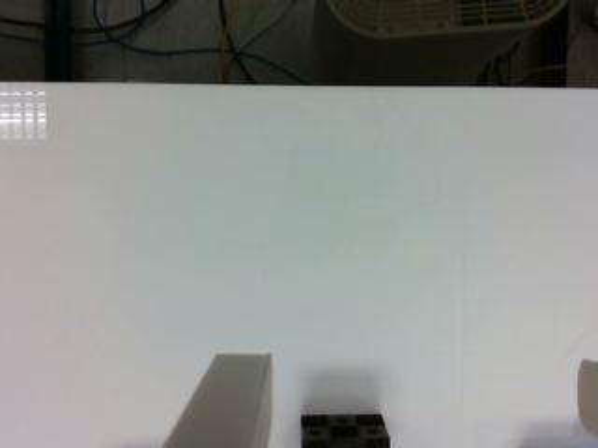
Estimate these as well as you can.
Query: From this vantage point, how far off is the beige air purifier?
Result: around 93.6 centimeters
